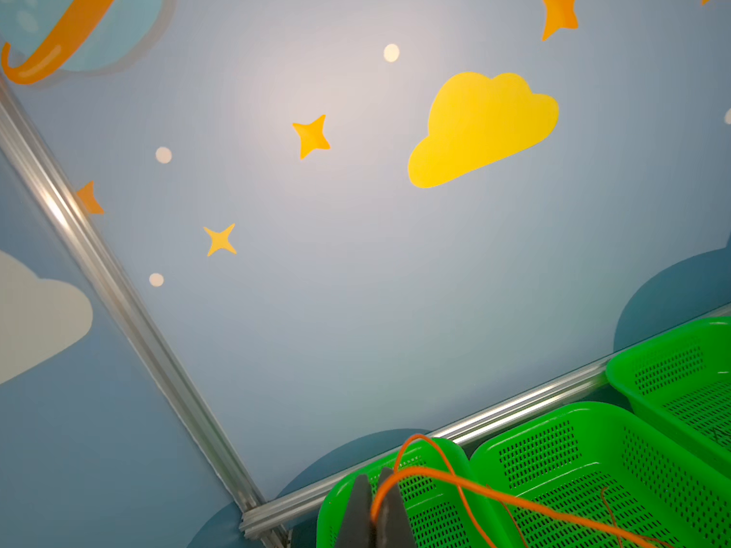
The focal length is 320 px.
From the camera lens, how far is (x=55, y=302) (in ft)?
1.539

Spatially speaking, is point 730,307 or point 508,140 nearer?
point 508,140

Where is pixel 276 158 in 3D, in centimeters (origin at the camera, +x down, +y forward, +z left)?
(-16.1, 50.3, 13.5)

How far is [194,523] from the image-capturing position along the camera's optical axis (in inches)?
20.36

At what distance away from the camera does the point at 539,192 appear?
0.556 m

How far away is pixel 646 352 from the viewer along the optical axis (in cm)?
56.0

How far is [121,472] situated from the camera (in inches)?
17.41

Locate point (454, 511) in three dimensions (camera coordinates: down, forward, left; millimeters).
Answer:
(370, 517, -149)

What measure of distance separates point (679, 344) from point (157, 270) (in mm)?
903

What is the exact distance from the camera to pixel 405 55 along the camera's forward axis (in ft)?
1.597

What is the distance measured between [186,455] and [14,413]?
25.6cm

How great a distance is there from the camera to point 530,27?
0.497 metres

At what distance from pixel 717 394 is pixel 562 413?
0.956 ft

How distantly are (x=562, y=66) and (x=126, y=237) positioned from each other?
71.6cm

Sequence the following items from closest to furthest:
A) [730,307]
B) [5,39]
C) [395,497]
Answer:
[395,497]
[5,39]
[730,307]

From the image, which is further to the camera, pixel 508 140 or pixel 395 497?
pixel 508 140

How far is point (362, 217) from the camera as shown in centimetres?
53.4

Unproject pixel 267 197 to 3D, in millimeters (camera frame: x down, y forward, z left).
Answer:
(-109, 514, 152)

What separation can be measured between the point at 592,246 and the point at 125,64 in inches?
30.67

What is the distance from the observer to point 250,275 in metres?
0.537

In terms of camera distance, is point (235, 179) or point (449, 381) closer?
point (235, 179)

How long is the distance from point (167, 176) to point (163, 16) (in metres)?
0.189

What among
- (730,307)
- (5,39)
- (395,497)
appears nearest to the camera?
(395,497)
